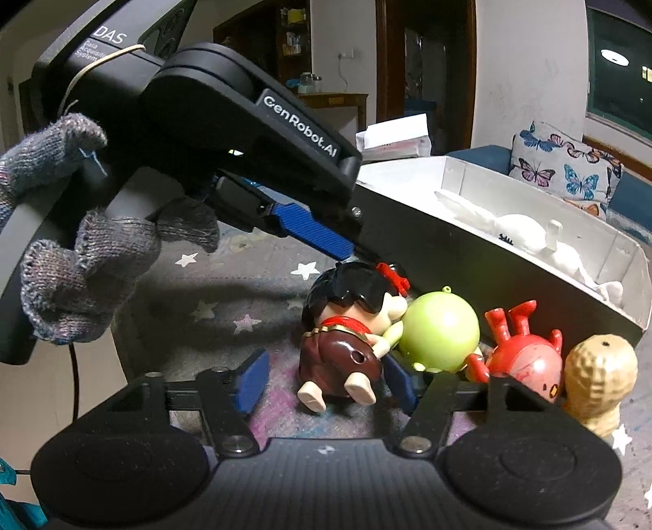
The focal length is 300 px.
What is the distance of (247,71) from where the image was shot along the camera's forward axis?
0.254 feet

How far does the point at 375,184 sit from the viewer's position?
1.008 ft

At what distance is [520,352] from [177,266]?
0.974 feet

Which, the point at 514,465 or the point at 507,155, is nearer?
the point at 514,465

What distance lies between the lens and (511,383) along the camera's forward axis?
7.7 cm

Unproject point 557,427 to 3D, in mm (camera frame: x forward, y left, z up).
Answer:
(50, -55, -34)

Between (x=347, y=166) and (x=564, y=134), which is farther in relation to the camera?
(x=564, y=134)

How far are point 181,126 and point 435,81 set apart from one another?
410.7cm

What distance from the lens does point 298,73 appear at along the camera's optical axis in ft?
9.001

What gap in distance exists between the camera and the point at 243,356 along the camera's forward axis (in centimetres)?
19.1

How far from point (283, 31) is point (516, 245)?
369.8cm

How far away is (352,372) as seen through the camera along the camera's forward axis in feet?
0.436

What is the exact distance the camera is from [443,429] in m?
0.061

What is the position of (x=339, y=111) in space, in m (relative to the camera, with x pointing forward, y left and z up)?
(2.454, -0.123, 1.555)

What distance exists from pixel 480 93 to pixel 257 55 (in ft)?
10.451

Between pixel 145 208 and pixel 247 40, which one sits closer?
pixel 145 208

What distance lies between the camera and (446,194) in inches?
11.54

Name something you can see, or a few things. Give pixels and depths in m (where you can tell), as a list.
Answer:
- knitted glove [86,277]: 0.084 m
- peanut toy [599,375]
- green ball toy [440,332]: 0.148 m
